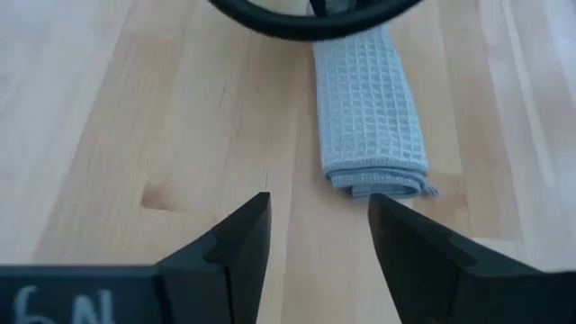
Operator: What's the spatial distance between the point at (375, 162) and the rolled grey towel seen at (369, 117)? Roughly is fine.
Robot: About 3 cm, straight-line.
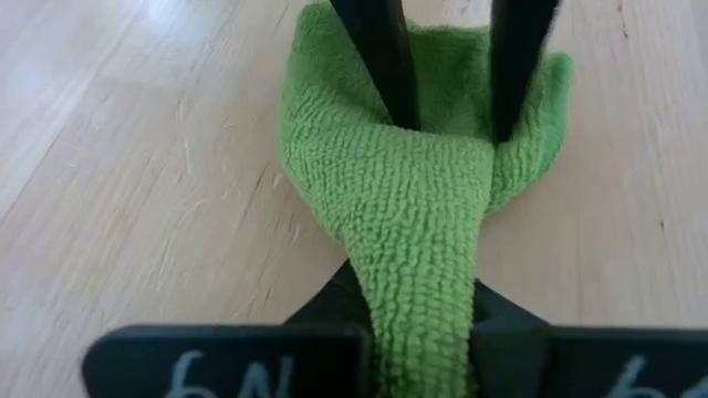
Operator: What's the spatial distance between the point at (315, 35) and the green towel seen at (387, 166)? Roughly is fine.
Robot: About 6 cm, straight-line.
